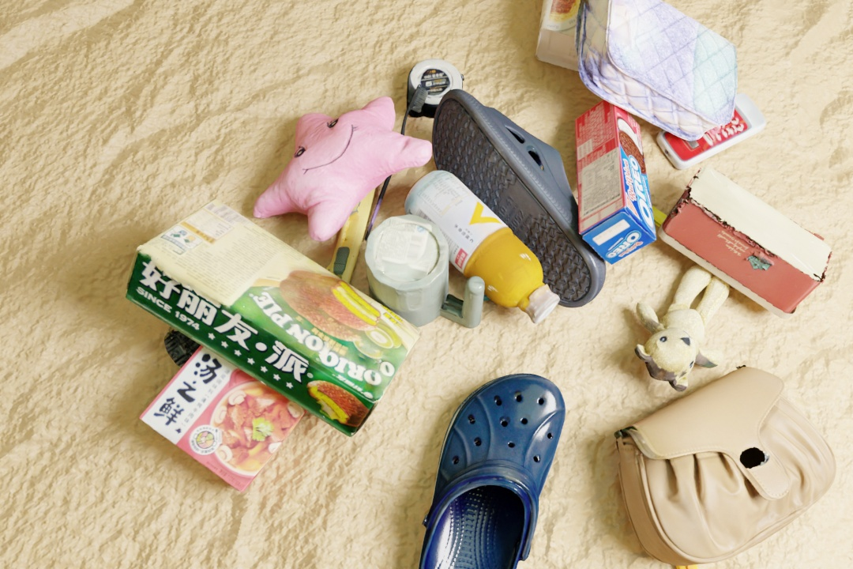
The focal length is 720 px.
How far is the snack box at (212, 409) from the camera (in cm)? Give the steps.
Edges: (171, 379), (274, 454)
True size ~ 11.8 cm
Size in the image = sqrt((274 - 171)**2 + (454 - 379)**2) = 127 px
Distance = focal length * true size / size in the image = 720 * 11.8 / 127 = 66.9 cm
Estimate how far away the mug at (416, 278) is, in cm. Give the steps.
Edges: (367, 280), (483, 280)
True size ~ 11.4 cm
Size in the image = 483 - 367 = 116 px
Distance = focal length * true size / size in the image = 720 * 11.4 / 116 = 70.8 cm
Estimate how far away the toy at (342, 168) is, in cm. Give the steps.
Edges: (253, 216), (394, 106)
True size ~ 19.0 cm
Size in the image = sqrt((394 - 253)**2 + (216 - 106)**2) = 179 px
Distance = focal length * true size / size in the image = 720 * 19.0 / 179 = 76.4 cm
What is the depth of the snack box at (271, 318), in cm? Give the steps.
Edges: (150, 239), (388, 385)
True size ~ 25.7 cm
Size in the image = sqrt((388 - 150)**2 + (385 - 239)**2) = 279 px
Distance = focal length * true size / size in the image = 720 * 25.7 / 279 = 66.3 cm
